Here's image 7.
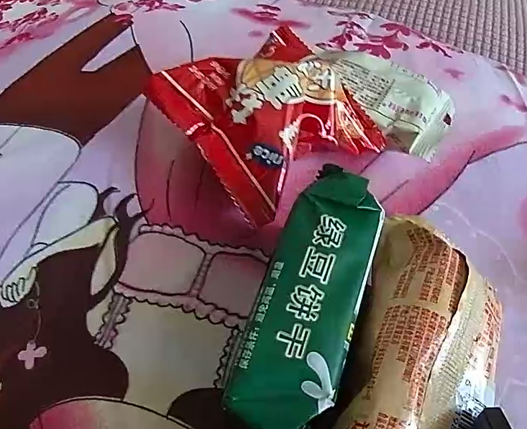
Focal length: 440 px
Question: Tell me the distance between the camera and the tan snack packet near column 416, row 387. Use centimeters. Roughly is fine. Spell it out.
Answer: ten centimetres

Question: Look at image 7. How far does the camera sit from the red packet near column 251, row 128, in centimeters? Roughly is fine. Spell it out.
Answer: fifteen centimetres

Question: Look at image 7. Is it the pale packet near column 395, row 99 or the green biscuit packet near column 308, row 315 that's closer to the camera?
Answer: the green biscuit packet

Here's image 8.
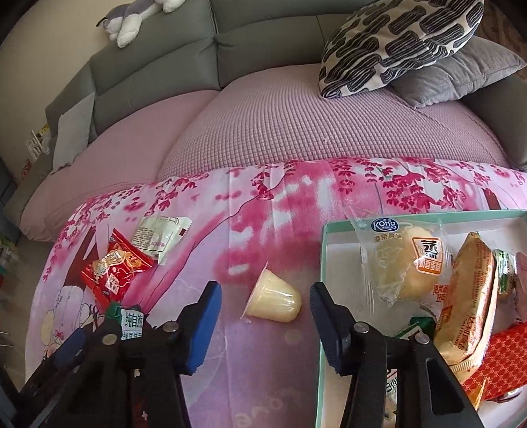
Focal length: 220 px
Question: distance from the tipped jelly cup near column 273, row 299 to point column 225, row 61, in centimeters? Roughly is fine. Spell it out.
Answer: eighty-four centimetres

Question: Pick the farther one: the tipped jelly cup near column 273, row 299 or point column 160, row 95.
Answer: point column 160, row 95

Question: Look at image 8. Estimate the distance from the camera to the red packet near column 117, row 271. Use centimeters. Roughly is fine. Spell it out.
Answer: nineteen centimetres

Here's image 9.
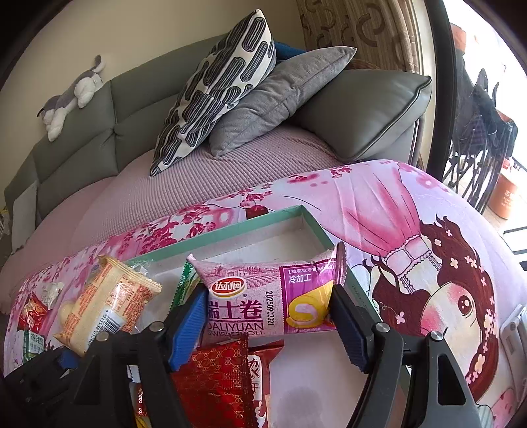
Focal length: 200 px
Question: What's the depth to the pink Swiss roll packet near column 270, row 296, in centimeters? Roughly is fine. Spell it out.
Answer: ten centimetres

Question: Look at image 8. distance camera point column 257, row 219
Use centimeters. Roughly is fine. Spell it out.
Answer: twenty-two centimetres

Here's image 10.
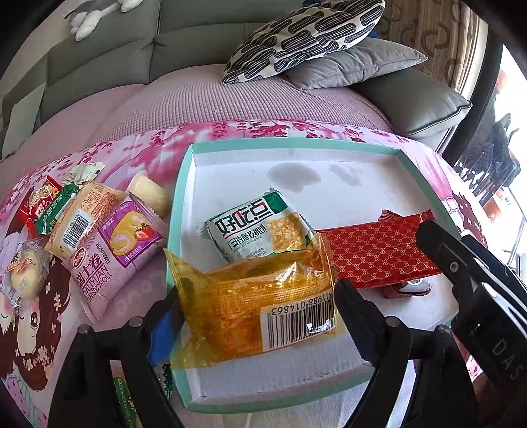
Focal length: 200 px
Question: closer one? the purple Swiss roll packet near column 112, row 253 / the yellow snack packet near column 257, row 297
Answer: the yellow snack packet

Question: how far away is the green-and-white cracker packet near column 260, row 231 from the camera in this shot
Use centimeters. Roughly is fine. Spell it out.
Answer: fourteen centimetres

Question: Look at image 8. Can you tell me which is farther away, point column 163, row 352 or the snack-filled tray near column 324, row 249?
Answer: the snack-filled tray near column 324, row 249

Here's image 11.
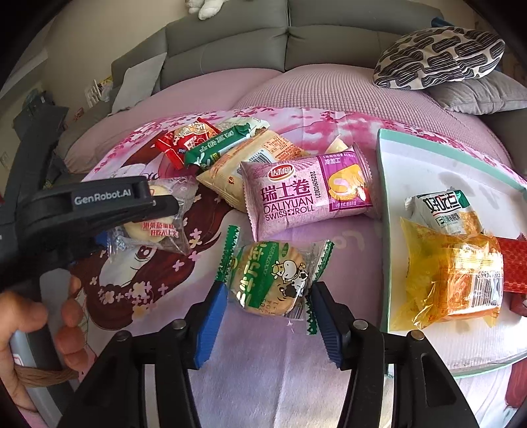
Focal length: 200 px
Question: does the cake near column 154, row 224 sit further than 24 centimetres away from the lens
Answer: nope

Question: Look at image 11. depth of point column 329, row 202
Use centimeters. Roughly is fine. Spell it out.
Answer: thirteen centimetres

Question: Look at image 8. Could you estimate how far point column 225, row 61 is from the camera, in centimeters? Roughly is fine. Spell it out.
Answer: sixty-six centimetres

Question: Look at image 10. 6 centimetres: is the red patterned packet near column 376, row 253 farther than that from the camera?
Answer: yep

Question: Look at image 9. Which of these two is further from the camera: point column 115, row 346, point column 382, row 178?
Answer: point column 382, row 178

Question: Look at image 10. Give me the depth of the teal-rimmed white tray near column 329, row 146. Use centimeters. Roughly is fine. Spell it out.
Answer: twenty-three centimetres

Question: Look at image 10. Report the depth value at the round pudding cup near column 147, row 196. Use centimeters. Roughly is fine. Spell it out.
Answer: sixteen centimetres

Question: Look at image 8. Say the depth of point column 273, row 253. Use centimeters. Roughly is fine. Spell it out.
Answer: nineteen centimetres

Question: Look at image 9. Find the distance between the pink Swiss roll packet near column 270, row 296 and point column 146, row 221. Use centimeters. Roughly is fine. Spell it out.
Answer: thirty centimetres

